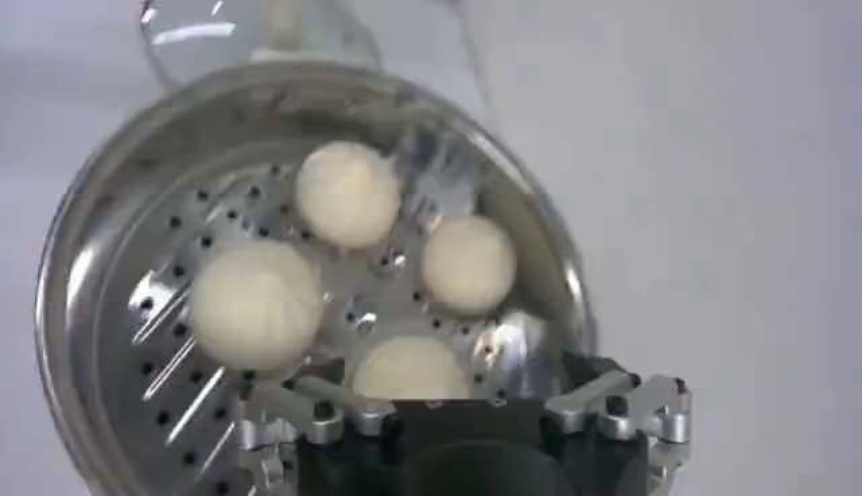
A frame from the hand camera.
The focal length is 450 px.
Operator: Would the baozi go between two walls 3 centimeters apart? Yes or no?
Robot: No
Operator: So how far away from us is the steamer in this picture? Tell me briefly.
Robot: The camera is 23.7 centimeters from the steamer.
